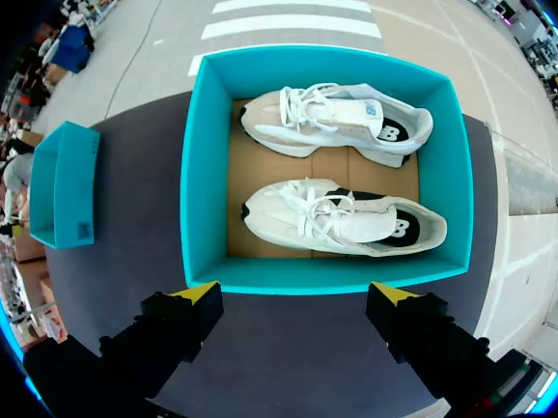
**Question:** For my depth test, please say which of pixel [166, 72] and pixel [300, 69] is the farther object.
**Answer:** Pixel [166, 72]

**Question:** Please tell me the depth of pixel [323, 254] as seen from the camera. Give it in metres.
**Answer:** 0.327 m

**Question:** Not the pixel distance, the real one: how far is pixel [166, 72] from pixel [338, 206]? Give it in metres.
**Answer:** 0.622 m

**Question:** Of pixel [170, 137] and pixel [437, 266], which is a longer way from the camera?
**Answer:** Pixel [170, 137]

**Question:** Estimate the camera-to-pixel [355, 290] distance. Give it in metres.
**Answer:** 0.195 m

